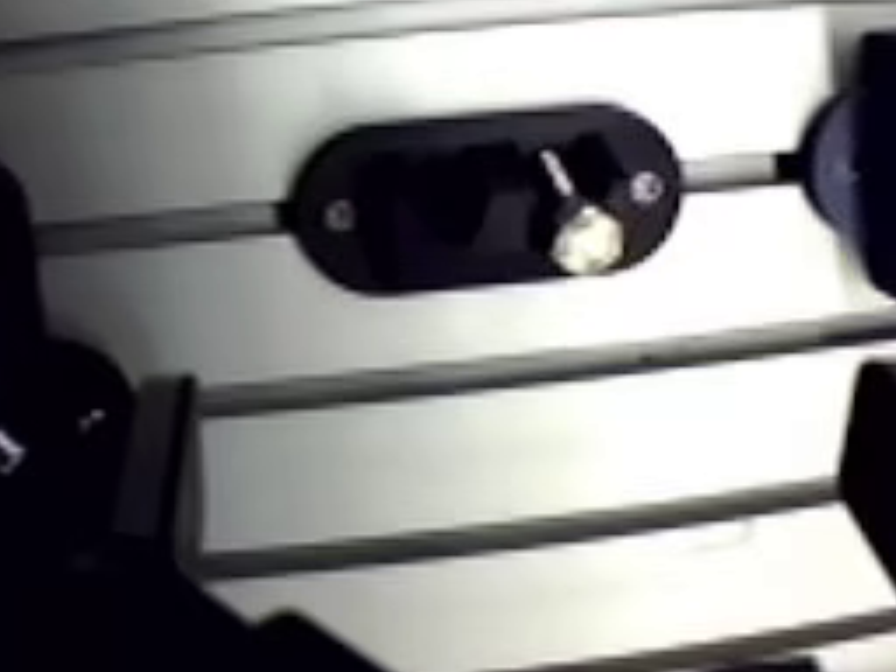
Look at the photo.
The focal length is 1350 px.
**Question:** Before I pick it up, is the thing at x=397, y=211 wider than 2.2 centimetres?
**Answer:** yep

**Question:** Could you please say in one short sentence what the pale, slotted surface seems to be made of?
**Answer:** It seems to be made of metal.

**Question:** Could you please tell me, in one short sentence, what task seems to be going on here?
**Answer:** A gripper seems to be working near a black fixture mounted on a slotted surface.

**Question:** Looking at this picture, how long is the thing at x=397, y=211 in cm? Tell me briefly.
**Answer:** That's around 10.8 centimetres.

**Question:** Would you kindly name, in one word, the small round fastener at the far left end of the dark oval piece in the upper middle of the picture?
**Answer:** Screw

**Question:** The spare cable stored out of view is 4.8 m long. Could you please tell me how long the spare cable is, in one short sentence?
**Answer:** The spare cable is 4.8 m long.

